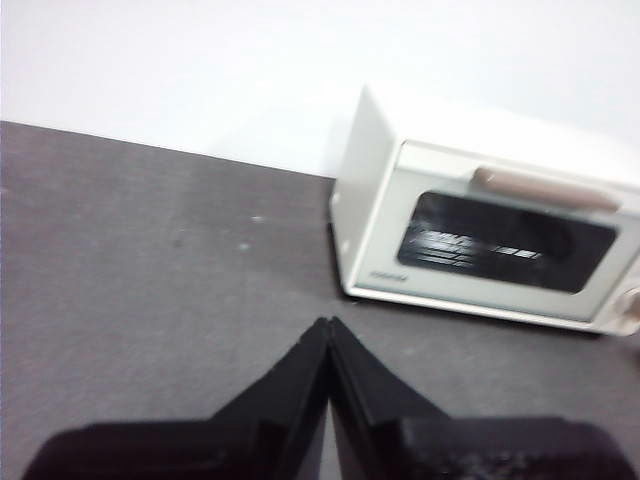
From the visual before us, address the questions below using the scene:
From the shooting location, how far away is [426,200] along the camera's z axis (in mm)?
429

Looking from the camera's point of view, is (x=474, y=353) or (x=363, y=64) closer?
(x=474, y=353)

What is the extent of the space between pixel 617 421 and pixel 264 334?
35.9 centimetres

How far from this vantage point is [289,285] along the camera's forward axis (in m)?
0.516

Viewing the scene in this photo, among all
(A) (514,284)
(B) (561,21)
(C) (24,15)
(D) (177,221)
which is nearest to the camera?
(A) (514,284)

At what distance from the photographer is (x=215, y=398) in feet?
1.203

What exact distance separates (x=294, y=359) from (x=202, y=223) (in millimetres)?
508

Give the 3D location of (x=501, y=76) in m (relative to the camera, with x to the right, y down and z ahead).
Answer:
(0.286, -0.270, 0.751)

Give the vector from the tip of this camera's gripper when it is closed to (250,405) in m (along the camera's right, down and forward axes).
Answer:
(-0.015, 0.000, -0.040)

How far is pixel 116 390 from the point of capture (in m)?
0.352

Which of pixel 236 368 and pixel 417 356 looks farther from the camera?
pixel 417 356

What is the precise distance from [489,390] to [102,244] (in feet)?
1.416

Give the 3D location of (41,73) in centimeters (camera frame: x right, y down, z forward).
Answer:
(-41.6, -24.4, 66.3)

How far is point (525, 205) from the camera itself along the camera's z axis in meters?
0.437

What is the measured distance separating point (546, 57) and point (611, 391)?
1.738 feet

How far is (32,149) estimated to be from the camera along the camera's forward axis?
64.2 centimetres

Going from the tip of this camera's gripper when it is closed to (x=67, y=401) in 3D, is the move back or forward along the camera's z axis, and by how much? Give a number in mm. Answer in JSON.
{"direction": "forward", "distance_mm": 212}

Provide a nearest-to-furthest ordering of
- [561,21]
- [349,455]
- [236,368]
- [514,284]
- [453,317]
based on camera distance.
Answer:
[349,455]
[236,368]
[514,284]
[453,317]
[561,21]

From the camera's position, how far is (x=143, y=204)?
58.8 centimetres

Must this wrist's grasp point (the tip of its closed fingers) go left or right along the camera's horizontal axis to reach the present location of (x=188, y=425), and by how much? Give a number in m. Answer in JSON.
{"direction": "left", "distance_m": 0.018}

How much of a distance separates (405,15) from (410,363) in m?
0.517

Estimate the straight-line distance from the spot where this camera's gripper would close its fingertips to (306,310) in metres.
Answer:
0.365

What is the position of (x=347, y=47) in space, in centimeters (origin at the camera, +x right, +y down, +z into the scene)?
(3.1, -29.6, 69.8)

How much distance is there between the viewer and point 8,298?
403mm

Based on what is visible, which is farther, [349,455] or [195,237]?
[195,237]

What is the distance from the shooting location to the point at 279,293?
499mm

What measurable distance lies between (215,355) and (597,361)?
42.9 centimetres
